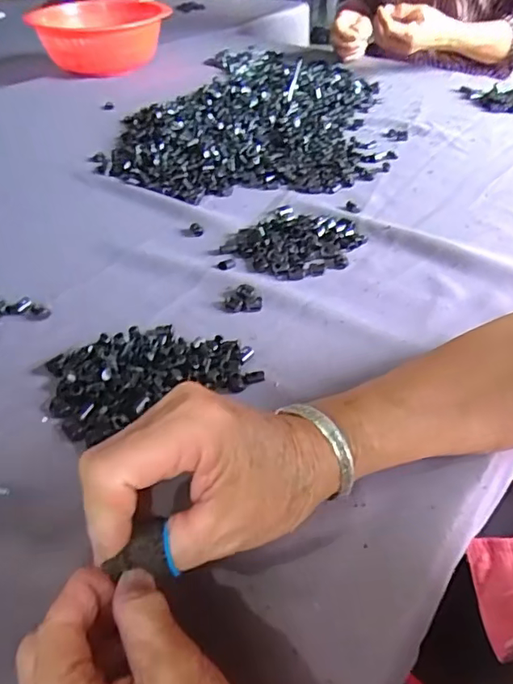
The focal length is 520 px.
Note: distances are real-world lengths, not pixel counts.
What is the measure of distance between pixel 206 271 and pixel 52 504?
239 millimetres

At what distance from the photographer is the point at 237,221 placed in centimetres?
53.2

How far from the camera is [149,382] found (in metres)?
0.355

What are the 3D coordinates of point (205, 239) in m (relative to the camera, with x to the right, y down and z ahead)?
(-0.050, -0.100, 0.505)

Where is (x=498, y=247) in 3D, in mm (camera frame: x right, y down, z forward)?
(228, -89, 497)

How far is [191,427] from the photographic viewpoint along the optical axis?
216 millimetres

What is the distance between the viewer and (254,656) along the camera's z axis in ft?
0.796

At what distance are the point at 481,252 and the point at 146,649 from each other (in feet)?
1.409

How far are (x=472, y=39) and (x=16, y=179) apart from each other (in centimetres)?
85.3

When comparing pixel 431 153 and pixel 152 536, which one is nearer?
pixel 152 536

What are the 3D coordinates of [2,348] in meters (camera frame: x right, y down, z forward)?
(-0.193, 0.005, 0.390)

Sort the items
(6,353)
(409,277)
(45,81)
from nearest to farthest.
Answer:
1. (6,353)
2. (409,277)
3. (45,81)

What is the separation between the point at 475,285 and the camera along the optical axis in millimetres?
451

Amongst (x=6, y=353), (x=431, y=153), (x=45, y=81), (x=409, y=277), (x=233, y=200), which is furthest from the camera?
(x=45, y=81)

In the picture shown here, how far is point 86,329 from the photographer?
41.1 cm

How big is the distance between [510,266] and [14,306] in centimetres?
43.0

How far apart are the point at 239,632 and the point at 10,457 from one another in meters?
0.177

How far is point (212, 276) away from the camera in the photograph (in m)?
0.458

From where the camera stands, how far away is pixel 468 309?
0.432m

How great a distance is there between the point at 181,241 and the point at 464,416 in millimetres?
317

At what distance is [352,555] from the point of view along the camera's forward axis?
0.281m

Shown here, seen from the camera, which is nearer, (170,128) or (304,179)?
(304,179)
